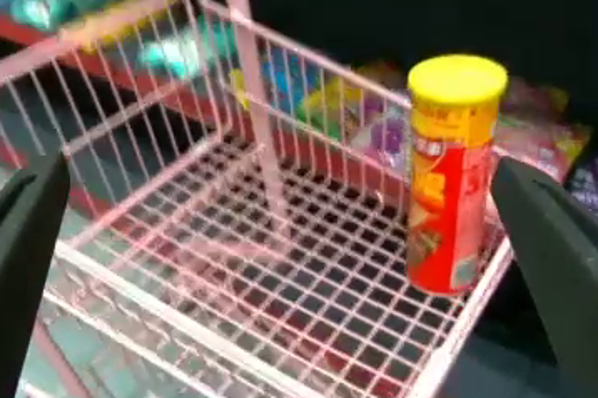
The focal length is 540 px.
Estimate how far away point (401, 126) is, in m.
0.81
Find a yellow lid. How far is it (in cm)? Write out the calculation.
Position in the image: (453, 79)
Opposite edges: (408, 80), (506, 80)
Span in pixels = 506 - 408 = 98 px
Real span ≈ 6.9 cm
Distance = focal length × real span / span in pixels = 540 × 6.9 / 98 = 38.0 cm
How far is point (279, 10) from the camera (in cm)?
106.7
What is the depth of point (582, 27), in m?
0.80
